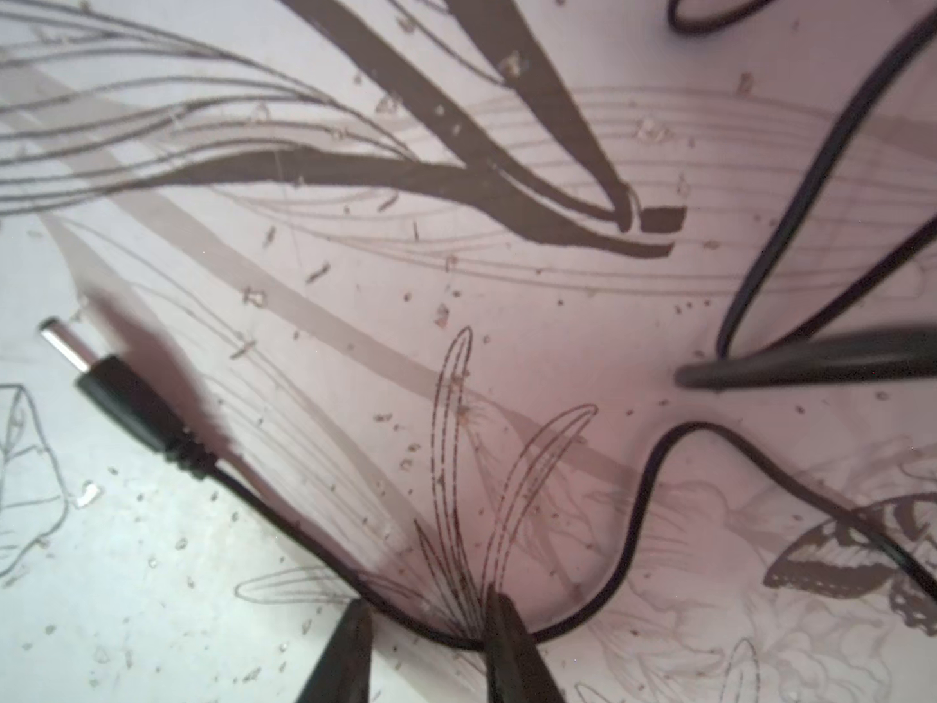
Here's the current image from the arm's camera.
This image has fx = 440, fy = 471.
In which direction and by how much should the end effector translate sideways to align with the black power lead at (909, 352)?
Right: 10.6 centimeters.
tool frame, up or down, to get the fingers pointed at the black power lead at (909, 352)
Up.
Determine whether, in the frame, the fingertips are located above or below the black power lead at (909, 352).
Below.
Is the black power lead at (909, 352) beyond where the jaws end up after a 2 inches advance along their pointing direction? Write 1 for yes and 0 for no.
0
